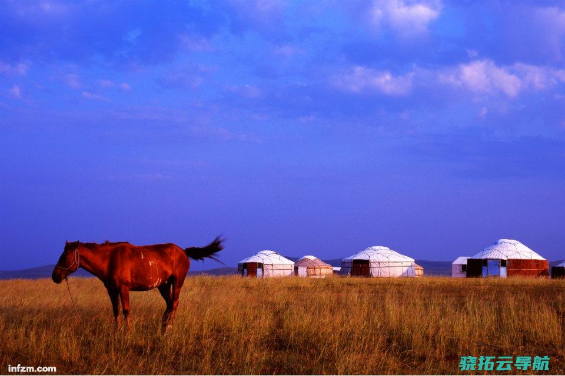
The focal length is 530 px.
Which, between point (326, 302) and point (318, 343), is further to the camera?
point (326, 302)

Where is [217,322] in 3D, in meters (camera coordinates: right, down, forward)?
(-1.15, 2.37, 9.32)

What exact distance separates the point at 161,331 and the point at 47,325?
7.25ft

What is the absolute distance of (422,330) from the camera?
8.53m

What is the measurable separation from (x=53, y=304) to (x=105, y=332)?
198 inches

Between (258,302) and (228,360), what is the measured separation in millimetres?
7657

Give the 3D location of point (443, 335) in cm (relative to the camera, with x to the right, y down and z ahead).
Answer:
(250, 229, 820)

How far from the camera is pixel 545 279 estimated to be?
32.2 metres

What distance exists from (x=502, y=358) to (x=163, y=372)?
4.57 metres

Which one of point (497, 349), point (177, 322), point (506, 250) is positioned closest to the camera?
point (497, 349)

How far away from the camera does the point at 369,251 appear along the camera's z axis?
4959cm

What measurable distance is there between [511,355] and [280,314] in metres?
5.14

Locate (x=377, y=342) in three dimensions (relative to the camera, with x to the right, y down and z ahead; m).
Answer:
(1.43, 2.33, 7.97)

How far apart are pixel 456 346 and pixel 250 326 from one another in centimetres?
333

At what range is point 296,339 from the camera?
26.6ft

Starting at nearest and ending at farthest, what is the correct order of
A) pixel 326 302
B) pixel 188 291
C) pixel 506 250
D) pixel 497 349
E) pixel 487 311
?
pixel 497 349 → pixel 487 311 → pixel 326 302 → pixel 188 291 → pixel 506 250

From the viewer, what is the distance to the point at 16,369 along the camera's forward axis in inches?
254

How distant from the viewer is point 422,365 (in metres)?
6.95

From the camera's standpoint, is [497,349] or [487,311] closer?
[497,349]

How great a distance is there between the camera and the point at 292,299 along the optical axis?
15.7 metres

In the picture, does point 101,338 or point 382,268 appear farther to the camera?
point 382,268

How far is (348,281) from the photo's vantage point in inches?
1140

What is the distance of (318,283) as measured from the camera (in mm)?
26375
